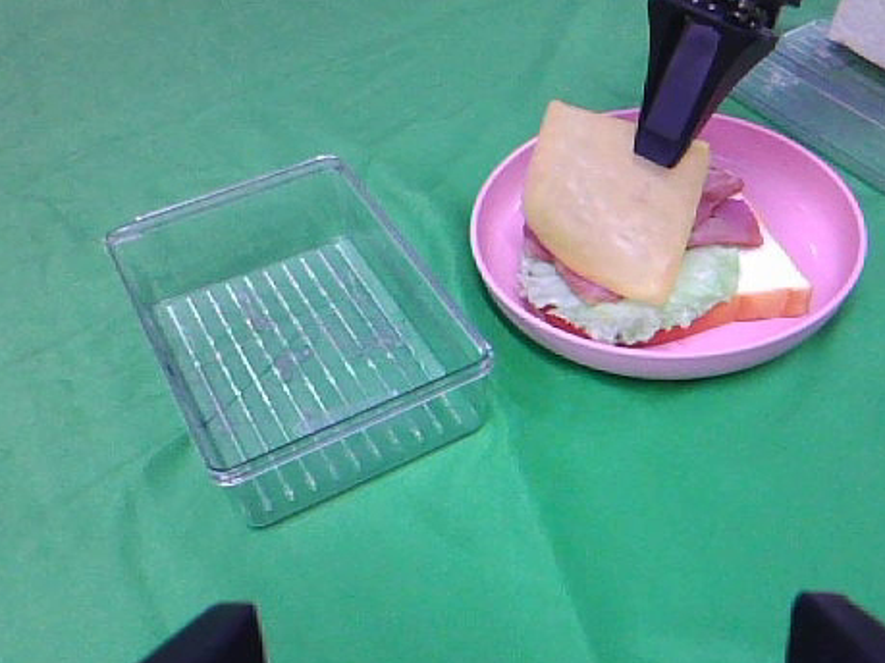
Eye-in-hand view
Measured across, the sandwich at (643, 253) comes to 4 in.
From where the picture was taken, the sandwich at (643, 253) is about 19 in away.
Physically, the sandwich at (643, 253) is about 6 in in length.
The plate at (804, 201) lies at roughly 21 in from the camera.
